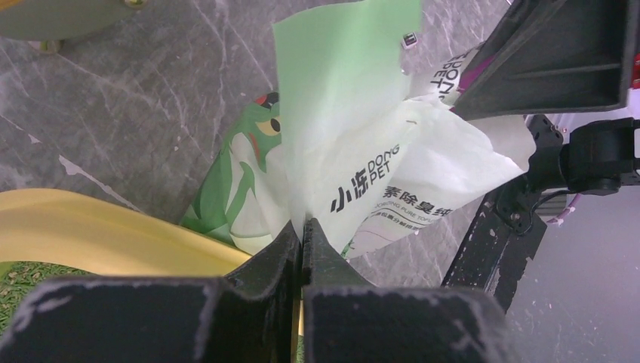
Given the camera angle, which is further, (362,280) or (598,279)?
(598,279)

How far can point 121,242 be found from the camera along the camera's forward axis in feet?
0.670

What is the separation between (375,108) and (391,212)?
8.6cm

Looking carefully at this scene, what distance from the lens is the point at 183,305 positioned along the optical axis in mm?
33

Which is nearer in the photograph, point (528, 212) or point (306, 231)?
point (306, 231)

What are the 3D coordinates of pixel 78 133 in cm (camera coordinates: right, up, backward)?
(-22.6, 4.7, -30.3)

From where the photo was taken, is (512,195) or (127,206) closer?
(127,206)

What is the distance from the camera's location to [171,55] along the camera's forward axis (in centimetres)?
34.0

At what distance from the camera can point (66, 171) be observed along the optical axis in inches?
11.65

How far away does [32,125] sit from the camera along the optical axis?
11.41 inches

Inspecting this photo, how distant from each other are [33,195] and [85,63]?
159 millimetres

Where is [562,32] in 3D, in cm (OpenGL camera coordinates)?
(11.7, 7.3, -15.5)

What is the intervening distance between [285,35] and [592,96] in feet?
0.534

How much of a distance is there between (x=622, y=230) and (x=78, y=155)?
840 mm

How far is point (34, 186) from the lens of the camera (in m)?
0.286

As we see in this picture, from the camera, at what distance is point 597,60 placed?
15.7 cm

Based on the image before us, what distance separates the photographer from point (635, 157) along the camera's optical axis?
1.210ft

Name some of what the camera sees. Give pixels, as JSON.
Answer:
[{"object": "film", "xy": [362, 144]}]
